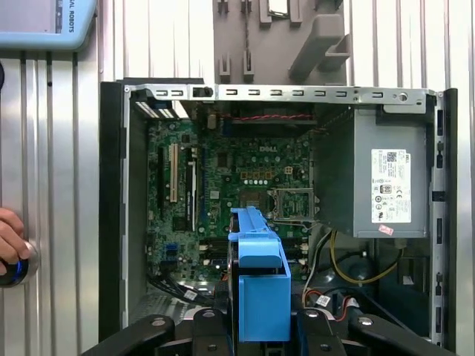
Does the power supply fall inside the right half of the frame? Return JSON.
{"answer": "yes"}

To move the blue carrier onto the spot of the power supply by the shortest path, which way does it go in the image, right or left? Return JSON.
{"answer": "right"}

If the camera's near clipping plane were pushed steadily outward, which of the blue carrier or the power supply would get clipped first? Return JSON.
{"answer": "the blue carrier"}

Would a line sliding down from the top of the photo reach the power supply before the blue carrier? Return JSON.
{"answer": "yes"}

